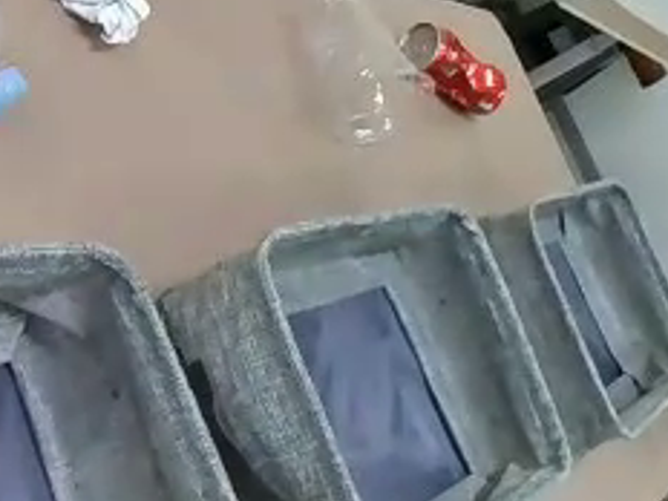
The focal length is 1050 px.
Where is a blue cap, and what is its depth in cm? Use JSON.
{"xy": [7, 87], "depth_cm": 51.4}
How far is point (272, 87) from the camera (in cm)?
79.0
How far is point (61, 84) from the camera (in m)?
0.601
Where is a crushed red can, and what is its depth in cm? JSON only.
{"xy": [467, 82], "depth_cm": 101.4}
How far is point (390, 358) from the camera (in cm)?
75.8
